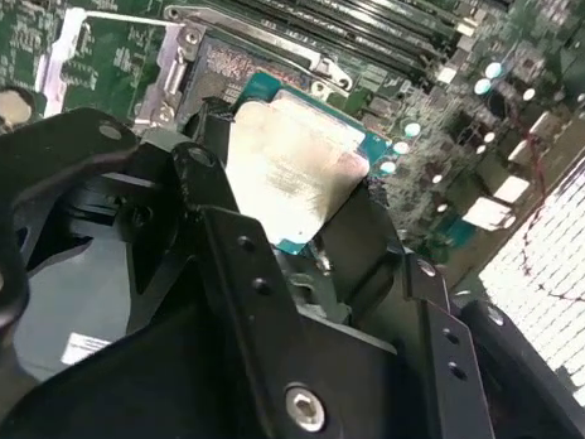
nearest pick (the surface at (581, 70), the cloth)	cloth not visible
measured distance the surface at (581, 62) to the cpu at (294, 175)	19.5 centimetres
